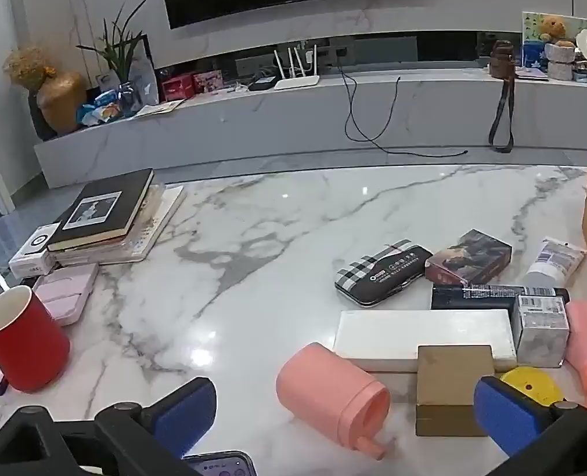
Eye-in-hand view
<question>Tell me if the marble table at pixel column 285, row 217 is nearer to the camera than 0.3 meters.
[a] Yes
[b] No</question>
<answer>b</answer>
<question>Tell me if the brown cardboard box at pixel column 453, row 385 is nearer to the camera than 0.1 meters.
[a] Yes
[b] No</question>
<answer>b</answer>
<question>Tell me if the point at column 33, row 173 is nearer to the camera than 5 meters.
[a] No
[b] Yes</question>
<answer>b</answer>
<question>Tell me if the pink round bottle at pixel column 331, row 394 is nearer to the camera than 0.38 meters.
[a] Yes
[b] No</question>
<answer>a</answer>
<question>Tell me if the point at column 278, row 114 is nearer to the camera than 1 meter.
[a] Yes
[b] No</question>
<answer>b</answer>
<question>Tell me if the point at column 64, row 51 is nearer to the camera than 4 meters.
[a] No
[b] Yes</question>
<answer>b</answer>
